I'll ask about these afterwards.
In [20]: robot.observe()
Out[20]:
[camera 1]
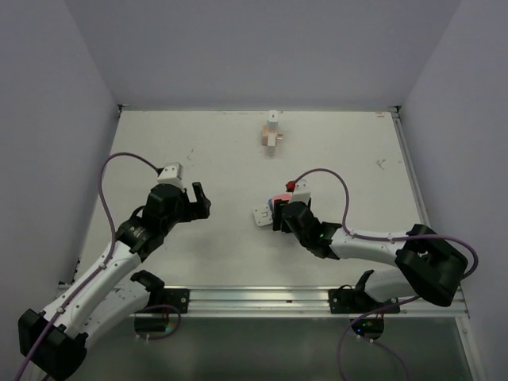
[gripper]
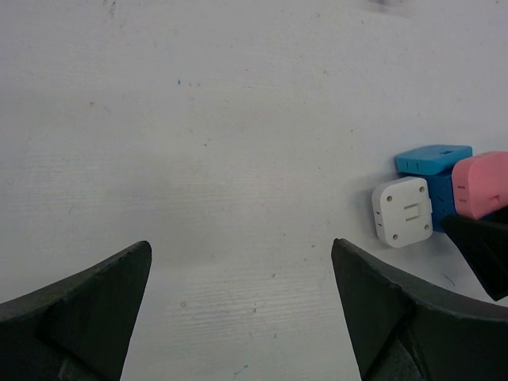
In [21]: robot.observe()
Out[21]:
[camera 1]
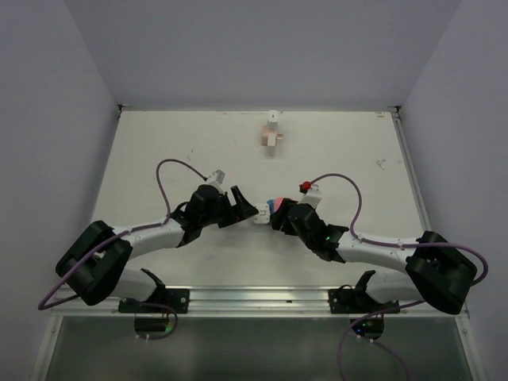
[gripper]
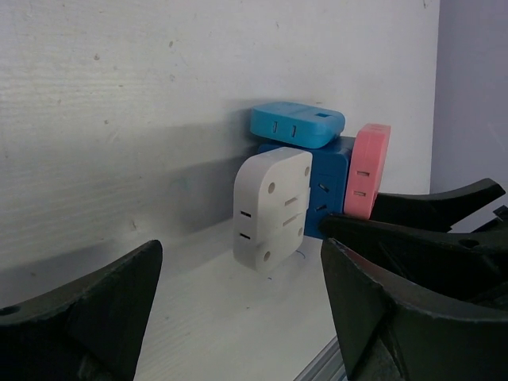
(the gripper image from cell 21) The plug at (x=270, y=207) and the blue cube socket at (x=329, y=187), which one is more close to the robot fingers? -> The plug.
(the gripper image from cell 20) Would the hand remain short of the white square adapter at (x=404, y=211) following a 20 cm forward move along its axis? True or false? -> False.
